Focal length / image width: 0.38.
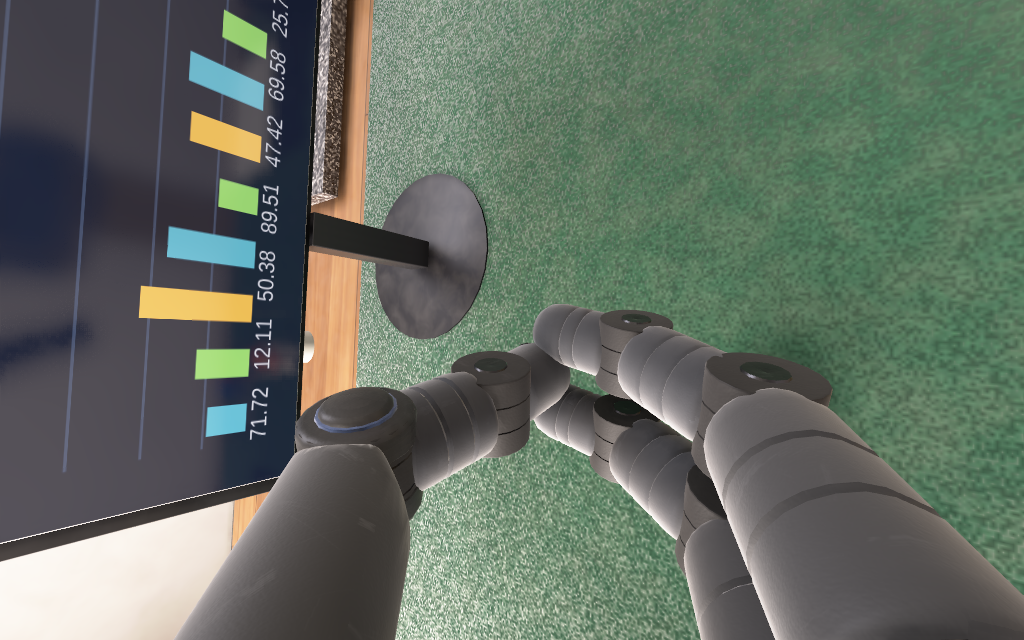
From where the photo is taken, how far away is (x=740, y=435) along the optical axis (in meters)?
0.072

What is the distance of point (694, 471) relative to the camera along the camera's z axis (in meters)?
0.103

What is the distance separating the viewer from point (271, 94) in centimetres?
55.4

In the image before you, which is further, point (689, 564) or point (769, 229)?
point (769, 229)

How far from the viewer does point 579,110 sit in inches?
23.94

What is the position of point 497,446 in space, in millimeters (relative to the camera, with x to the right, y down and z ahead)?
(-4, 37, 120)

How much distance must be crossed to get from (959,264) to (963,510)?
0.702ft

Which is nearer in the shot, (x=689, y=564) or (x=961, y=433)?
(x=689, y=564)

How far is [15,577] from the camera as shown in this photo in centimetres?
217.8

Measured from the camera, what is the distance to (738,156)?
47.7 cm

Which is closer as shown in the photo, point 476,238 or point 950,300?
point 950,300

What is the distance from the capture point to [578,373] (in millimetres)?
588

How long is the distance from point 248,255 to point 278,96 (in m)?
0.224

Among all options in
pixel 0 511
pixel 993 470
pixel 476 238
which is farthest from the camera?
pixel 476 238

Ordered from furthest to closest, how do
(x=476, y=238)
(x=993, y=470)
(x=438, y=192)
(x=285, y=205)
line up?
1. (x=438, y=192)
2. (x=476, y=238)
3. (x=285, y=205)
4. (x=993, y=470)

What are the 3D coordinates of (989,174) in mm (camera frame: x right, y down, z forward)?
(413, -126, 357)

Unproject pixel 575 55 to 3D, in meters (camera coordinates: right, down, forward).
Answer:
(0.095, -0.396, 0.617)

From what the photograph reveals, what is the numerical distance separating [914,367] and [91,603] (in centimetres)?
382.6

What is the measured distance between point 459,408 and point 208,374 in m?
0.530

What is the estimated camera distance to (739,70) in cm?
48.0

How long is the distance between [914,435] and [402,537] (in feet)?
1.629

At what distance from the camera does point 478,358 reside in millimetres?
130

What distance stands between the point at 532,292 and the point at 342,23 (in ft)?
2.930
